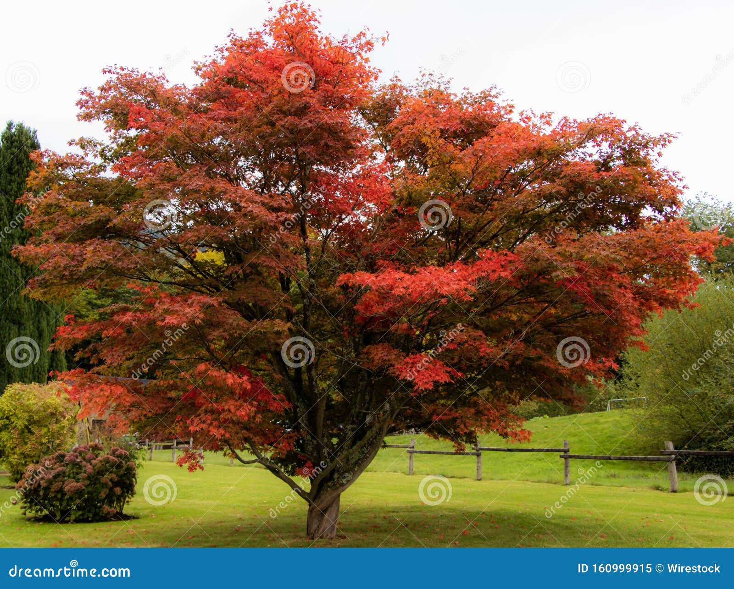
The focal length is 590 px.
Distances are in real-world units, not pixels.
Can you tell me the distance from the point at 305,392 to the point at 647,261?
236 inches

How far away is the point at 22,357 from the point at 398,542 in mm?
18291

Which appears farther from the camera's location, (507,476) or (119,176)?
(507,476)

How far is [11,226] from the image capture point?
21.6 meters

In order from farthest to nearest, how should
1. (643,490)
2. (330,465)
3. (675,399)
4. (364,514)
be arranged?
1. (675,399)
2. (643,490)
3. (364,514)
4. (330,465)

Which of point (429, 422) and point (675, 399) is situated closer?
point (429, 422)

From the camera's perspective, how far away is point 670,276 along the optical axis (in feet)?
28.6

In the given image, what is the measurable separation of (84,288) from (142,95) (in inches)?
127

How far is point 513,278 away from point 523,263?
0.42 m

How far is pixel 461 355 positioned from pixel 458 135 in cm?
367

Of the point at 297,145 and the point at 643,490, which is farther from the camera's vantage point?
the point at 643,490

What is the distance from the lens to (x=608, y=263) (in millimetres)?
7863

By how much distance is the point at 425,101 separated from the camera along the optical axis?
396 inches

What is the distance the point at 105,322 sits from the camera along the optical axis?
8539 mm

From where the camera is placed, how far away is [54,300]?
923 centimetres

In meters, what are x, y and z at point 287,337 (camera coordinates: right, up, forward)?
(-1.27, -0.69, 9.55)

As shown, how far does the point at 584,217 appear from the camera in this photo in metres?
9.41

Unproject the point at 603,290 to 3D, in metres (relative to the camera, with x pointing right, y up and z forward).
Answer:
(3.07, 0.05, 7.71)

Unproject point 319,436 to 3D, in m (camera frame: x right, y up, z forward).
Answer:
(-0.84, -2.49, 10.45)

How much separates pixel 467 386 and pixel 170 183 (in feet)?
18.6

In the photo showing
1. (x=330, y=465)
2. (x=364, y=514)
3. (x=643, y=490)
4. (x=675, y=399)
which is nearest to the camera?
(x=330, y=465)

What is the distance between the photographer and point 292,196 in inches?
369

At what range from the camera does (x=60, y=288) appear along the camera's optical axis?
886 centimetres
